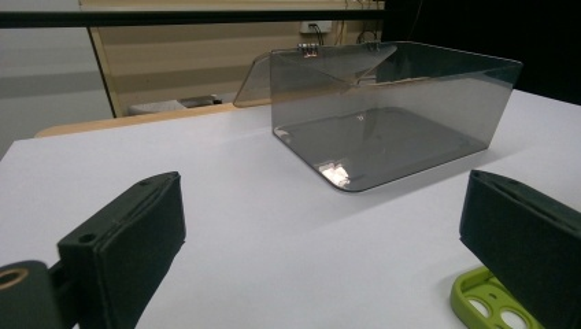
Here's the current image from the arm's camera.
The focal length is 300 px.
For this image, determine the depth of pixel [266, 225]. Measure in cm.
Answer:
22.8
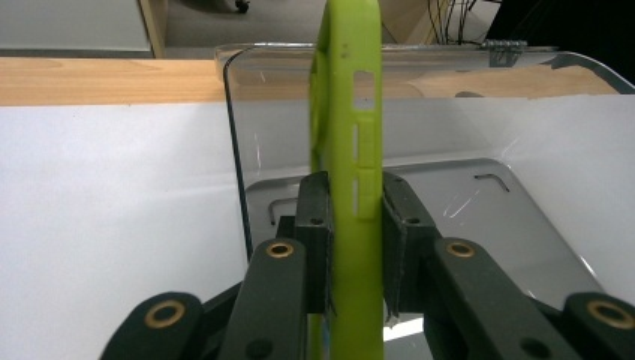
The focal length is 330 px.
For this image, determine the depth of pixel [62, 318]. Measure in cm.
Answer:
15.5
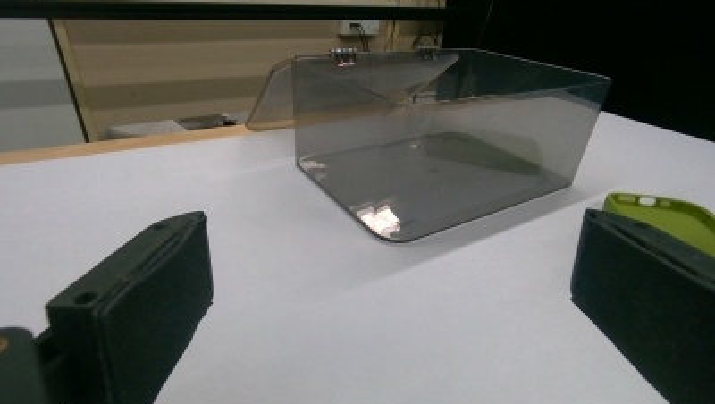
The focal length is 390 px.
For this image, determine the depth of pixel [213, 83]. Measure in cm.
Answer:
138.5
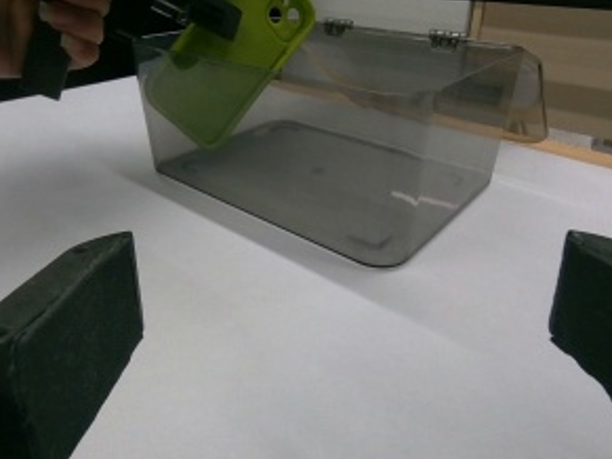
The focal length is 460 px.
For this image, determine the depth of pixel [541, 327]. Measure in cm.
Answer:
22.0
